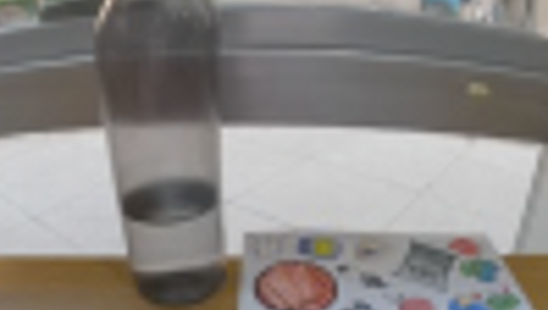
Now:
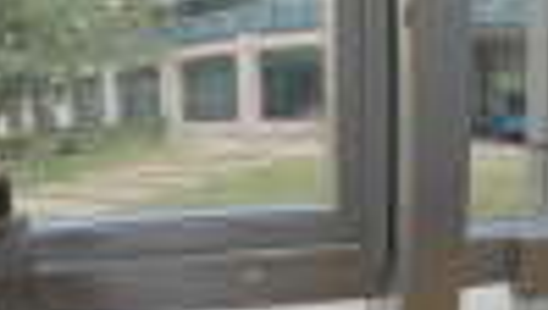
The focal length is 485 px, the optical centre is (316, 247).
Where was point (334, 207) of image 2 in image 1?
out of view
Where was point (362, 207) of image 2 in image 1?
out of view
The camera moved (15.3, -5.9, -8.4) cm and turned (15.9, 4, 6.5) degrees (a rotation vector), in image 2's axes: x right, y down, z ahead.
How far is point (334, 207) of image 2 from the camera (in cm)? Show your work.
In image 1: out of view, so can't triangulate
Depth ~ 50.2 cm
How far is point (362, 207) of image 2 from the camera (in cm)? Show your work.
In image 1: out of view, so can't triangulate
Depth ~ 50.1 cm
